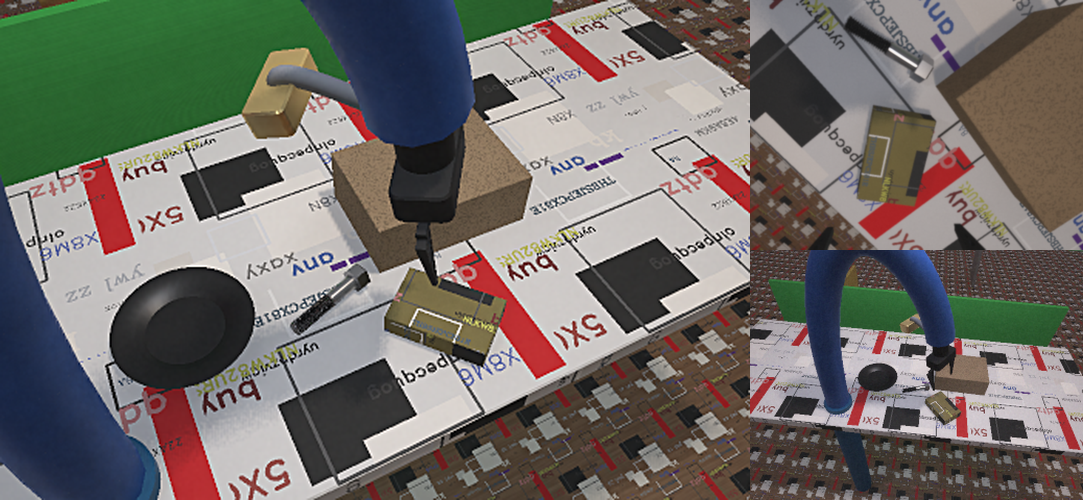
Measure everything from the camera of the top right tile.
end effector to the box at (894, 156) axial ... 11.6 centimetres
